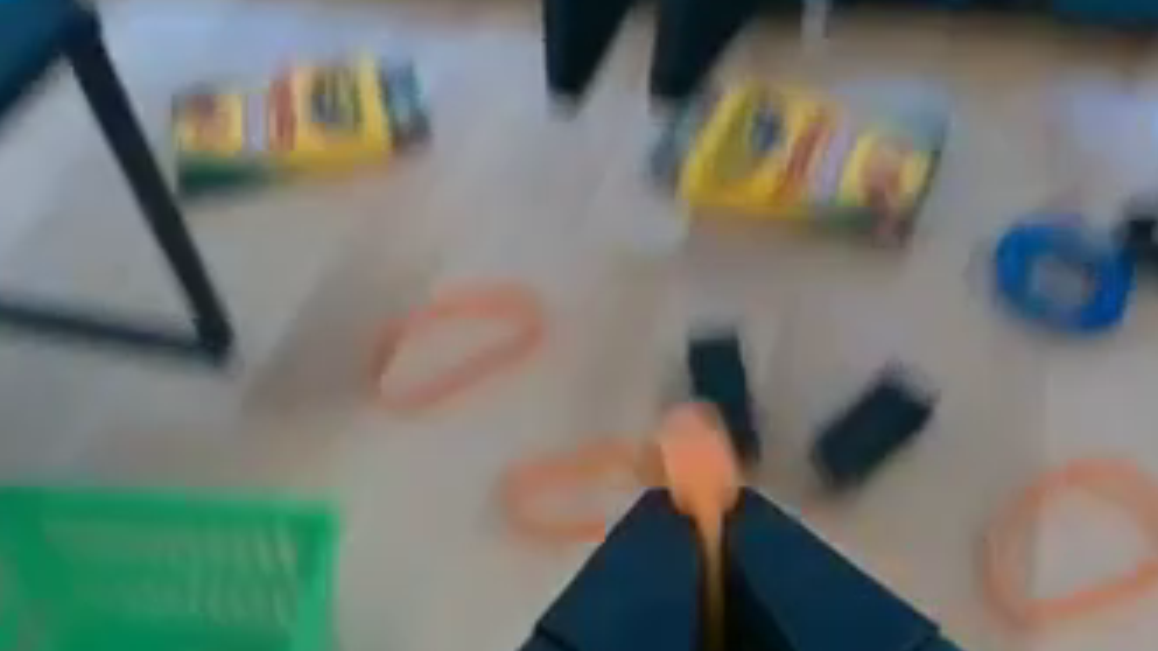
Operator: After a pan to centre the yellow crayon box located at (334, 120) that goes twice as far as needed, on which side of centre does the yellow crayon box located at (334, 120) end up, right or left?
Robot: Right.
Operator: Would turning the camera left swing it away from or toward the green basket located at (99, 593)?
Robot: Toward.
